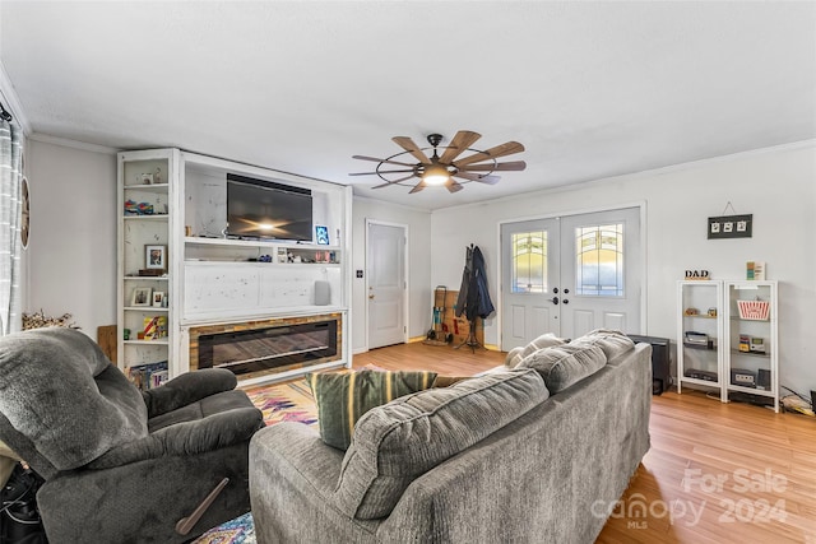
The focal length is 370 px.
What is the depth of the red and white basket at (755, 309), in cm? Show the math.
Edge pixels: (738, 310), (770, 310)
Actual size: about 29.3 cm
Size in the image = 770 - 738 = 32 px
Distance from the camera = focal length * actual size / size in the image = 370 * 29.3 / 32 = 338.8 cm
